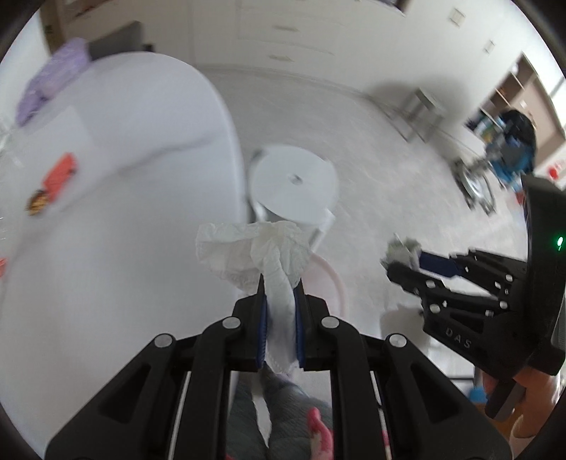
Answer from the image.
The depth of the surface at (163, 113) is 0.27 m.
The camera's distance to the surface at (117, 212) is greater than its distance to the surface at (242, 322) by 0.13 m.
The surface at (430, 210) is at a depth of 1.27 m.
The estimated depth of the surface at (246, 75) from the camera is 1.50 m.
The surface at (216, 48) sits 1.31 m from the camera.
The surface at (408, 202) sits 1.25 m from the camera.
